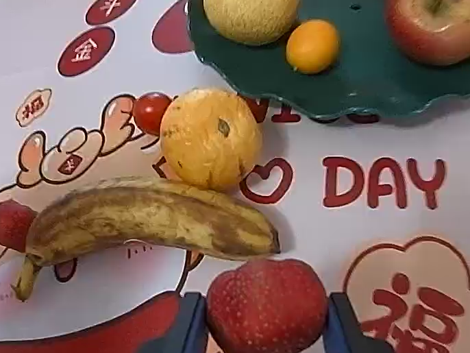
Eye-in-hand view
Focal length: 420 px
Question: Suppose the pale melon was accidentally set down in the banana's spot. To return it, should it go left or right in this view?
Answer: Right.

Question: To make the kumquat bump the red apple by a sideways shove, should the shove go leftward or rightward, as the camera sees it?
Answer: Rightward.

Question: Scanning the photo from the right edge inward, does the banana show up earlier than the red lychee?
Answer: No.

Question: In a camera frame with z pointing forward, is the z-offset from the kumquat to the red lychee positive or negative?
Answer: Negative.

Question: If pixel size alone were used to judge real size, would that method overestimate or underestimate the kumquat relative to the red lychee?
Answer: Underestimate.

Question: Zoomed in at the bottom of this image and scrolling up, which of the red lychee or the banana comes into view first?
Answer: The red lychee.

